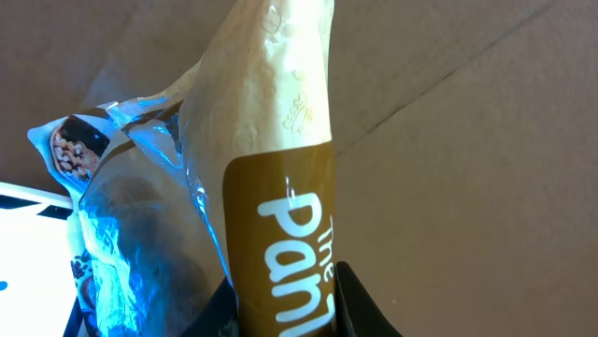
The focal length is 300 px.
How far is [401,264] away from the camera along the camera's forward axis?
0.28 metres

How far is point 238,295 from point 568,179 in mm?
242

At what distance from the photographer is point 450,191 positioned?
219mm

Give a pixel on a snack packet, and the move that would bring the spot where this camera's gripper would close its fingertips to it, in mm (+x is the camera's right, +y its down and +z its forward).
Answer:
(272, 140), offset (-5, -40, -31)

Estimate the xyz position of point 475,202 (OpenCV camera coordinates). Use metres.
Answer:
(0.133, 0.026, 0.225)

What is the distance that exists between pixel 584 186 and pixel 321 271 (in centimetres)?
23.8

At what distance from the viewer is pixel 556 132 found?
18.2 centimetres

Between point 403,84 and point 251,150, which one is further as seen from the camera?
point 403,84

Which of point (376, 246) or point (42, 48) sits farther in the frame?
point (376, 246)

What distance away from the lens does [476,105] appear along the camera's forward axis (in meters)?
0.17

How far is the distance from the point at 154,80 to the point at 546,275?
1.192 feet

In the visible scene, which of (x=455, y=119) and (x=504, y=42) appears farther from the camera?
(x=455, y=119)

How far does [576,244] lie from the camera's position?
0.810ft

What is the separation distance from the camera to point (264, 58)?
0.06m

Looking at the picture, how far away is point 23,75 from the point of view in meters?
0.18

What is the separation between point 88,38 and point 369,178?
0.626ft

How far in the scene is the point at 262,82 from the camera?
6.4cm

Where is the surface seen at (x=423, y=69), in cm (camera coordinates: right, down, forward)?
(6.9, -5.3, 16.4)
